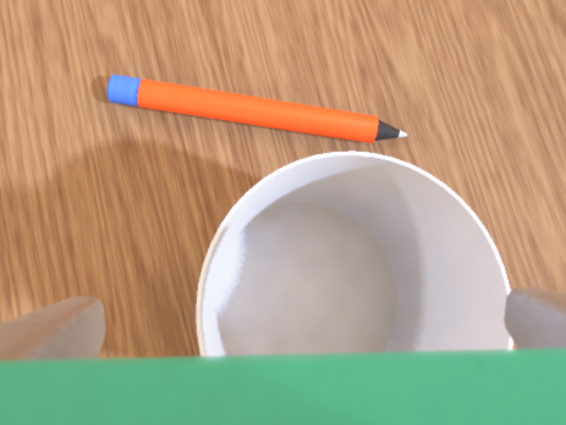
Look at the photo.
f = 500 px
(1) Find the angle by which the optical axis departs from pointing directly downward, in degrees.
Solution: 10
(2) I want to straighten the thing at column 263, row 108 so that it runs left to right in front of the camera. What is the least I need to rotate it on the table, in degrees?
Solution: 7
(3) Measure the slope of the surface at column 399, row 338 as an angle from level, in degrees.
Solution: 86
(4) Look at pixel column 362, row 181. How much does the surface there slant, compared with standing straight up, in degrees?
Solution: 2
